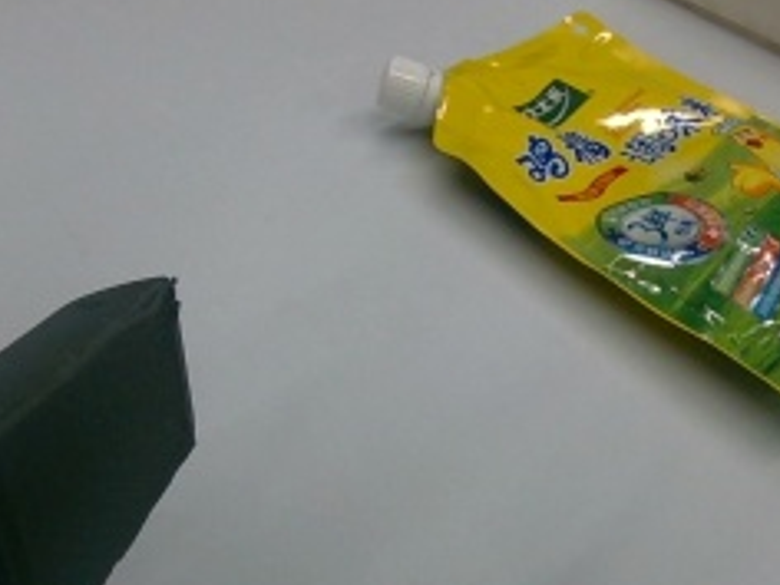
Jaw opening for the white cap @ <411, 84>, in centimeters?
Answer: 2.2 centimeters.
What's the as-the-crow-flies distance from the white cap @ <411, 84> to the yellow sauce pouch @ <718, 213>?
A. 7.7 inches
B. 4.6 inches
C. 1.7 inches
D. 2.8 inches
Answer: B. 4.6 inches
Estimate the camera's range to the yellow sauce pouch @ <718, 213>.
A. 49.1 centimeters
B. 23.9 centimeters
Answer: B. 23.9 centimeters
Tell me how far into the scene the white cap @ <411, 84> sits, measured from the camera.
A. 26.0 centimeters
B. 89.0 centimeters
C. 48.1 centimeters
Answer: A. 26.0 centimeters
